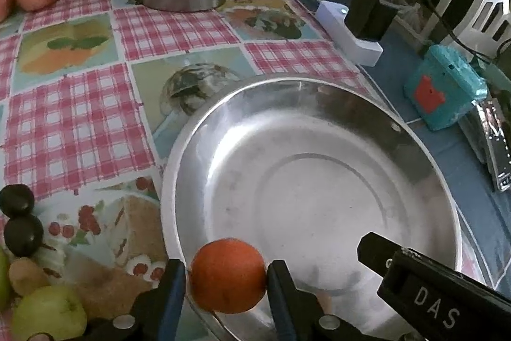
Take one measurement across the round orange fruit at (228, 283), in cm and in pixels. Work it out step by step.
Real size ≈ 3.2 cm
Endpoints: (228, 238), (228, 314)
Apparent size = 314 - 238 = 76 px
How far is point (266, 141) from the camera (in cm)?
22.9
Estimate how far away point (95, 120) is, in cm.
21.7
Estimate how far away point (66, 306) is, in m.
0.126
